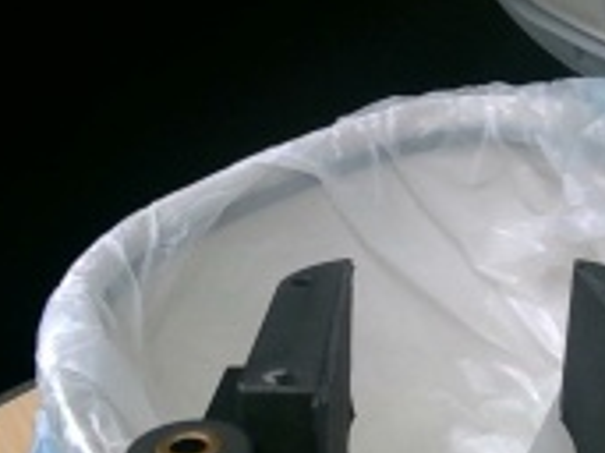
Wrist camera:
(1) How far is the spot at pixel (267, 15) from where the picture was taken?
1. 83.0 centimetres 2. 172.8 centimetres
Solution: 1. 83.0 centimetres
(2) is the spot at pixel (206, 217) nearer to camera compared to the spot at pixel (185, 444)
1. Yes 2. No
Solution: 2. No
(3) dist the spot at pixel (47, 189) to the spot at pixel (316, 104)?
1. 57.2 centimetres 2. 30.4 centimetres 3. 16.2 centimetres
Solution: 2. 30.4 centimetres
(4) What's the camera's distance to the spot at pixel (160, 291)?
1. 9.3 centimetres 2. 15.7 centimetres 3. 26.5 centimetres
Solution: 3. 26.5 centimetres
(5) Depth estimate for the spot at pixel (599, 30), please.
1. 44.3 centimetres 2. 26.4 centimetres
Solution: 2. 26.4 centimetres
